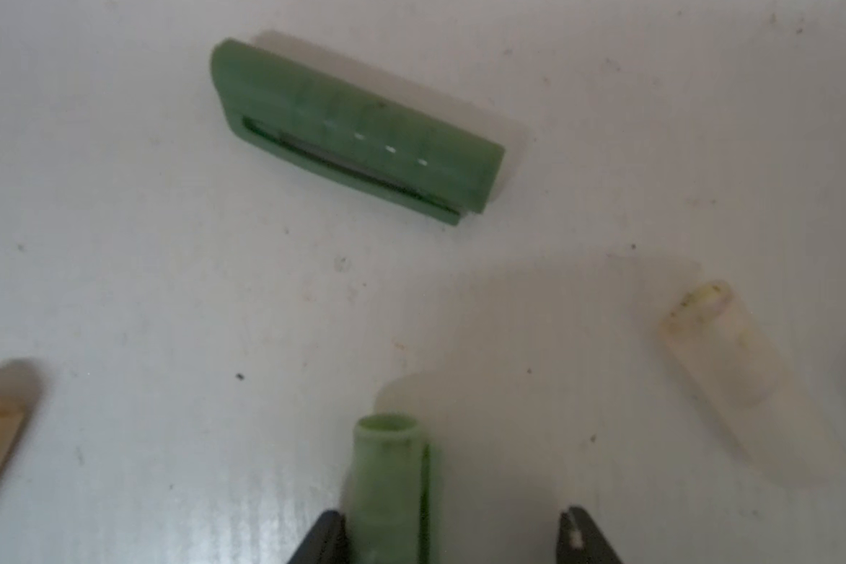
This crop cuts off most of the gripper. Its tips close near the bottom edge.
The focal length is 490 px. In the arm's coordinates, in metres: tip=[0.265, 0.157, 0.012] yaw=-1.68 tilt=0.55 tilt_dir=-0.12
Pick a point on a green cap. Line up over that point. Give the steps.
Green cap: at (390, 516)
Going straight down, the gripper lands at: (448, 529)
Offset right in the image ≈ -0.010 m
Offset up in the image ≈ 0.007 m
Image right, in the arm's axes = (cos(yaw), sin(yaw)) = (cos(-1.68), sin(-1.68)) = (-0.109, -0.994)
Image up, in the arm's axes = (-sin(yaw), cos(yaw)) = (0.994, -0.109)
Move = offset right * image right + offset up * image up = -0.010 * (-0.109, -0.994) + 0.007 * (0.994, -0.109) = (0.008, 0.009) m
New position = tip + move = (0.265, 0.157) + (0.008, 0.009) = (0.273, 0.166) m
Distance to move = sqrt(0.008^2 + 0.009^2) = 0.012 m
Lined up before the move (within 0.02 m)? 0.012 < 0.02, so yes
